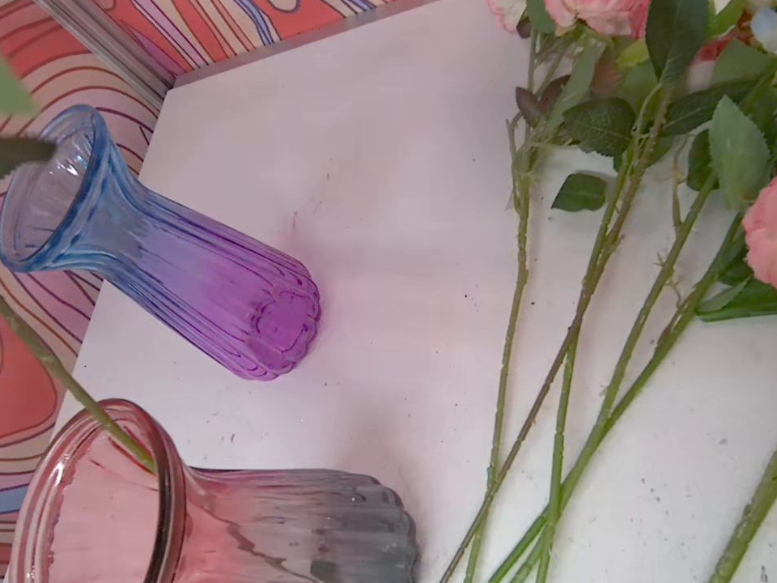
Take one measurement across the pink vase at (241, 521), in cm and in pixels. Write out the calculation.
True size: about 20.9 cm
Opposite edges: (12, 549), (401, 502)
Size in pixels = sqrt((401 - 12)^2 + (549 - 502)^2) = 392 px
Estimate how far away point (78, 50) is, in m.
0.701
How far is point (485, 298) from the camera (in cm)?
38.8
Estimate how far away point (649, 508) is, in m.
0.295
